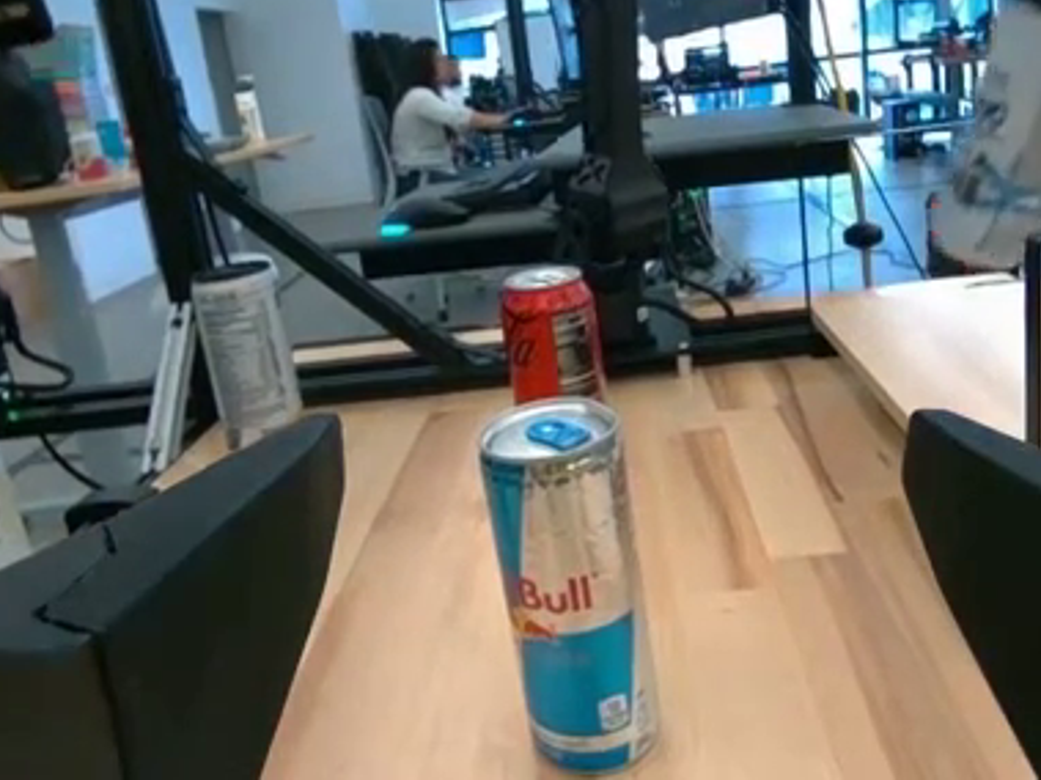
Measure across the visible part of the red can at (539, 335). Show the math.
Real size ≈ 6.2 cm
Opposite edges: (507, 339), (597, 330)
Apparent size = √((597 - 507)² + (339 - 330)²) = 90 px
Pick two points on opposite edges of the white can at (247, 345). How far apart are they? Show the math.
Real size ≈ 5.5 cm
Opposite edges: (206, 354), (286, 338)
Apparent size = √((286 - 206)² + (354 - 338)²) = 82 px
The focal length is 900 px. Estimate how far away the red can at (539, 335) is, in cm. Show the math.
Depth = focal length × real size / apparent size = 900 × 6.2 / 90 = 62.0 cm
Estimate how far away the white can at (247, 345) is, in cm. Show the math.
Depth = focal length × real size / apparent size = 900 × 5.5 / 82 = 60.4 cm
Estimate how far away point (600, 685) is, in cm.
33.1
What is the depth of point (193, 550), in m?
0.071
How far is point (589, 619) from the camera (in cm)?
32.2
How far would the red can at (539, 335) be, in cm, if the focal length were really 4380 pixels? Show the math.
Depth = focal length × real size / apparent size = 4380 × 6.2 / 90 = 301.7 cm
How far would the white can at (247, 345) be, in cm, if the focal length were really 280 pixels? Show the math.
Depth = focal length × real size / apparent size = 280 × 5.5 / 82 = 18.8 cm
